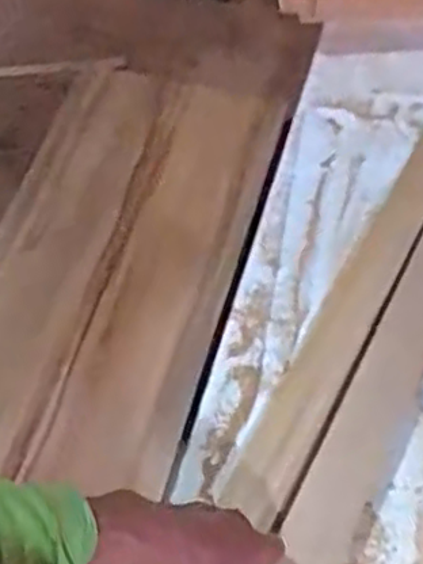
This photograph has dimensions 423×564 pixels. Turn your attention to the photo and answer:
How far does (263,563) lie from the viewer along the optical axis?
1.875ft

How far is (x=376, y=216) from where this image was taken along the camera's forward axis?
0.838m

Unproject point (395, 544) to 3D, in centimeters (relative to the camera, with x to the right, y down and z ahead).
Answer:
(14.4, 20.5, 66.0)

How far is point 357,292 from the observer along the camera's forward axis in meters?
0.780

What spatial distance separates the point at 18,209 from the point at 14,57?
2.869 ft

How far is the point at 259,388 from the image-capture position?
0.740 meters

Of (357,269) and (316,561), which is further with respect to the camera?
(357,269)

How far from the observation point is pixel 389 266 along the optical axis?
792mm

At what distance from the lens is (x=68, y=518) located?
1.466 feet

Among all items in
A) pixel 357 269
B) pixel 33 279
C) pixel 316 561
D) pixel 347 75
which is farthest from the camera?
pixel 33 279

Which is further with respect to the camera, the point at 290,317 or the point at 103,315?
the point at 103,315

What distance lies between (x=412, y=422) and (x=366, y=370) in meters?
0.058

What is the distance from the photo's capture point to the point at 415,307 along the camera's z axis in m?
0.769

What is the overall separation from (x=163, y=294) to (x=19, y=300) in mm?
293

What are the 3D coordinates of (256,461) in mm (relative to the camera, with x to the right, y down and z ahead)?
(36, 143, 674)

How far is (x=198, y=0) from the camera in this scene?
229.2 cm

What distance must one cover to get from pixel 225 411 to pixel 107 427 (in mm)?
1026

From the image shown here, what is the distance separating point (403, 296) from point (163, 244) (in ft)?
3.499

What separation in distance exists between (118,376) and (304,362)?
1.034 m

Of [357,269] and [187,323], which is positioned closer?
[357,269]

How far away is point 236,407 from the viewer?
0.730 metres

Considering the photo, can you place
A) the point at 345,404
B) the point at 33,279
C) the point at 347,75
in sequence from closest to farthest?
the point at 345,404 < the point at 347,75 < the point at 33,279

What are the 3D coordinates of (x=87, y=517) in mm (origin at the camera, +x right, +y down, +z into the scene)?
(-67, 127, 456)
